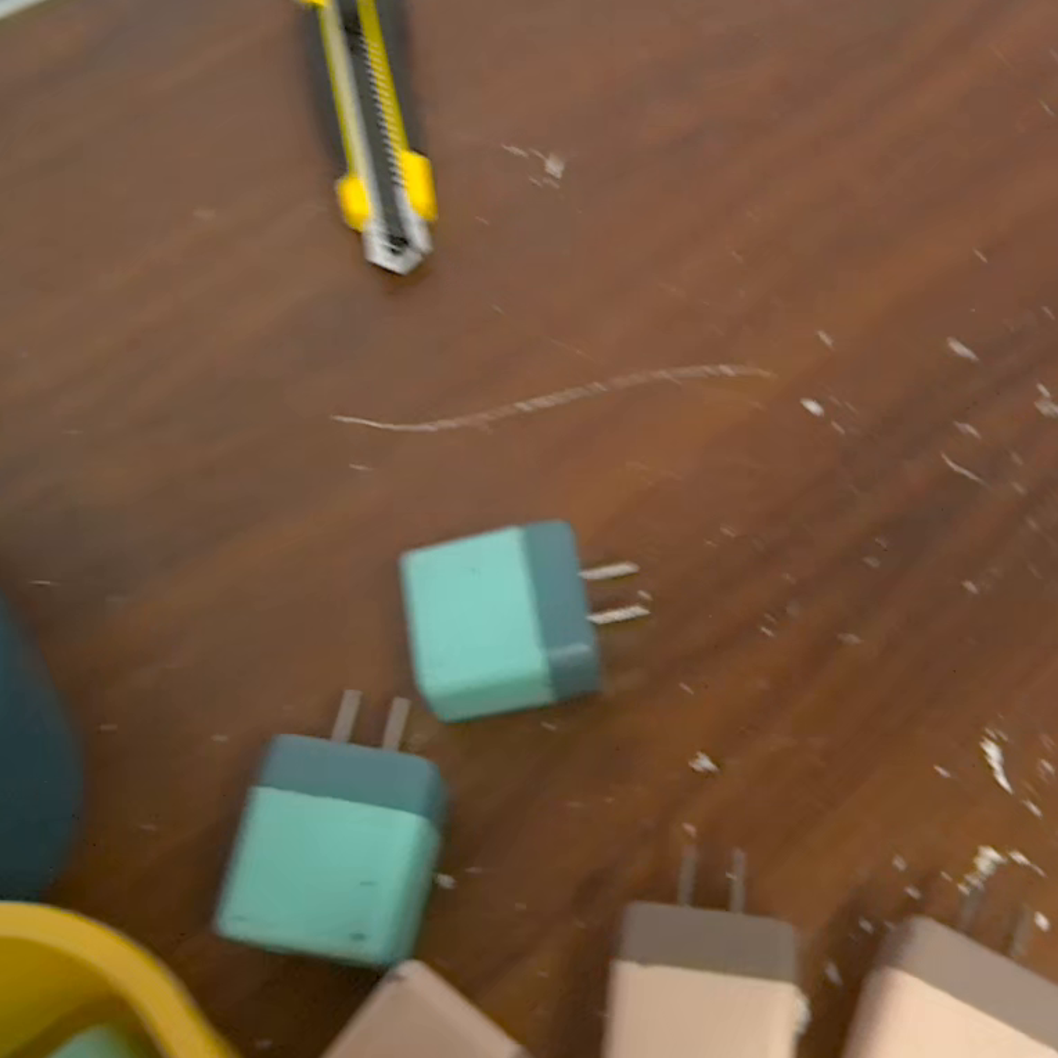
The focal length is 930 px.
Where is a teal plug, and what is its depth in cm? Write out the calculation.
Location: (331, 871)
Edge pixels: (248, 801), (437, 851)
Size in the image = √((437 − 248)² + (851 − 801)²) = 196 px
True size ≈ 4.4 cm
Distance from the camera = focal length × true size / size in the image = 930 × 4.4 / 196 = 20.9 cm
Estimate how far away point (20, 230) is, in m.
0.323
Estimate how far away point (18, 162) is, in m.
0.338
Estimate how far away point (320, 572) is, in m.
0.270
